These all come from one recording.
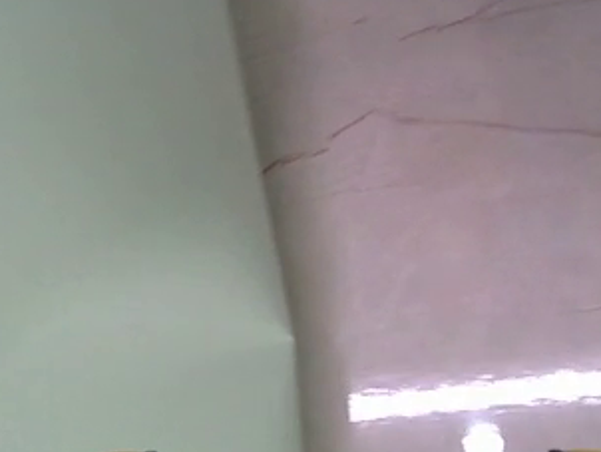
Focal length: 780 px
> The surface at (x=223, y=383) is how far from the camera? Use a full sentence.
Looking through the camera, the surface at (x=223, y=383) is about 0.175 m away.
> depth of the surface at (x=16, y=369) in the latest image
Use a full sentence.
The surface at (x=16, y=369) in the latest image sits 0.156 m from the camera.
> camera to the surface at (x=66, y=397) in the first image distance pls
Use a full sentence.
The photo places the surface at (x=66, y=397) in the first image at a depth of 0.163 m.
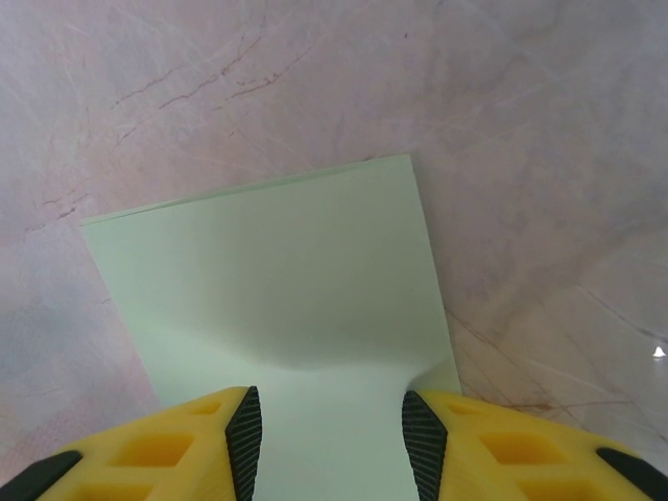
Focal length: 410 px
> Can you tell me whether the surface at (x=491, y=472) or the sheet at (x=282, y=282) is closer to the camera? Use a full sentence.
In this photo, of the surface at (x=491, y=472) and the sheet at (x=282, y=282), the one closer to the camera is the surface at (x=491, y=472).
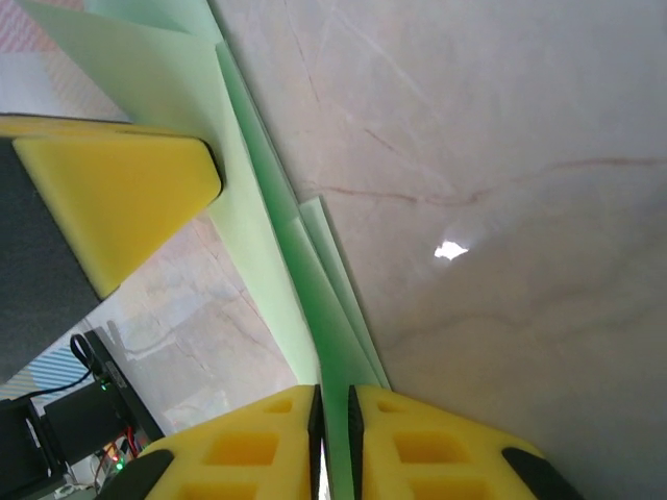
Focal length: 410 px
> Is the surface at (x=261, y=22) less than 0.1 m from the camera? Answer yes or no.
Yes.
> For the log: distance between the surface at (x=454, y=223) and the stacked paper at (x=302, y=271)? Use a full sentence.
Measured in 3D, the distance from the surface at (x=454, y=223) to the stacked paper at (x=302, y=271) is 0.039 m.
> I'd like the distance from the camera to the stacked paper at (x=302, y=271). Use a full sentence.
Relative to the camera, the stacked paper at (x=302, y=271) sits at a depth of 0.091 m.
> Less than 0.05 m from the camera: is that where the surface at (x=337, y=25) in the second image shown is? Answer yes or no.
No.
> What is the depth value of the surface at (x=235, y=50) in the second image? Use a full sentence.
The estimated depth of the surface at (x=235, y=50) in the second image from the camera is 0.076 m.
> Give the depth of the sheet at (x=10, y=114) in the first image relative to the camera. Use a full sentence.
The sheet at (x=10, y=114) in the first image appears at a camera distance of 0.137 m.
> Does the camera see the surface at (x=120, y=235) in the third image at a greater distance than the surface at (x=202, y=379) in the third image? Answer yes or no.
No.
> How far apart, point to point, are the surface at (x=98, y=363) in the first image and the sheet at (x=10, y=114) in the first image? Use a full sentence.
The distance from the surface at (x=98, y=363) in the first image to the sheet at (x=10, y=114) in the first image is 0.055 m.
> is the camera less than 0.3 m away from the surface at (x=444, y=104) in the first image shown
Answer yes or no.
Yes.
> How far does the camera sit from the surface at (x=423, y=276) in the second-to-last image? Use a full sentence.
The surface at (x=423, y=276) in the second-to-last image lies at roughly 0.078 m from the camera.
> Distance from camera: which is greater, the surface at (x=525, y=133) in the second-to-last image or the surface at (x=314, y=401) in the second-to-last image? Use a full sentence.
Of the surface at (x=525, y=133) in the second-to-last image and the surface at (x=314, y=401) in the second-to-last image, the one farther from the camera is the surface at (x=314, y=401) in the second-to-last image.
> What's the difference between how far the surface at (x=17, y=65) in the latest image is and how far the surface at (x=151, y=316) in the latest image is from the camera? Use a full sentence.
The distance from the camera to the surface at (x=17, y=65) in the latest image exceeds that to the surface at (x=151, y=316) in the latest image by 0.050 m.
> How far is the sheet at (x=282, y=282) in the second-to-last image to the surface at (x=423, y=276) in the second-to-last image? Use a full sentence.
Between the sheet at (x=282, y=282) in the second-to-last image and the surface at (x=423, y=276) in the second-to-last image, the distance is 0.032 m.
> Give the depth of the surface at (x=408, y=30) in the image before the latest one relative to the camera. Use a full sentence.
The distance between the lens and the surface at (x=408, y=30) in the image before the latest one is 0.063 m.
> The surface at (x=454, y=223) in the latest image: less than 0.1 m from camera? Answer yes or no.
Yes.
